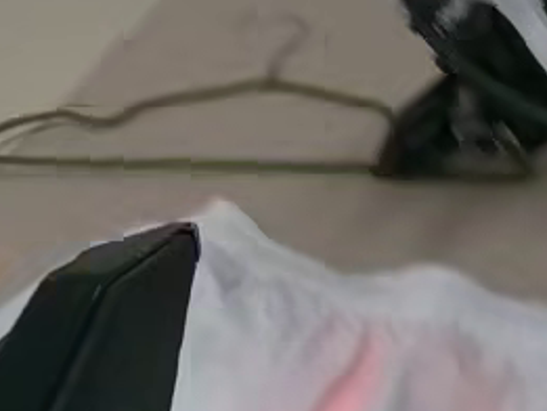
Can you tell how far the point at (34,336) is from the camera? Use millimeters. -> 75 millimeters
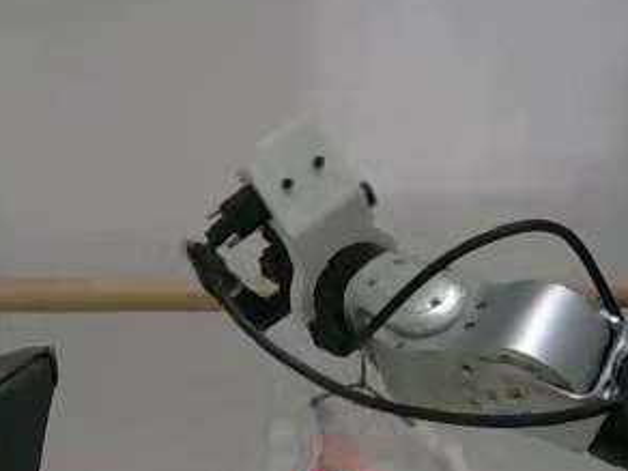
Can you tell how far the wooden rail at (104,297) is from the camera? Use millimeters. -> 723 millimeters
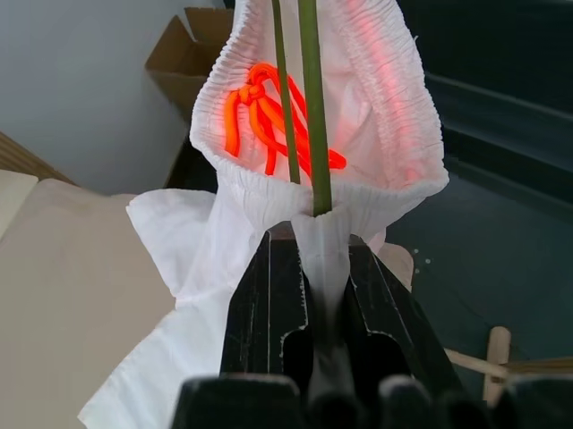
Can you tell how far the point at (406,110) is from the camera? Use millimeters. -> 132 millimeters
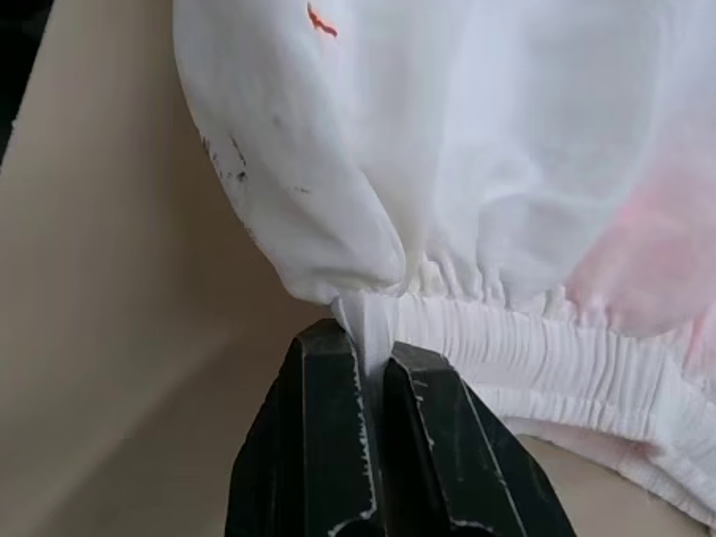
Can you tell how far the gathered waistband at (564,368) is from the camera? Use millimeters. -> 117 millimeters
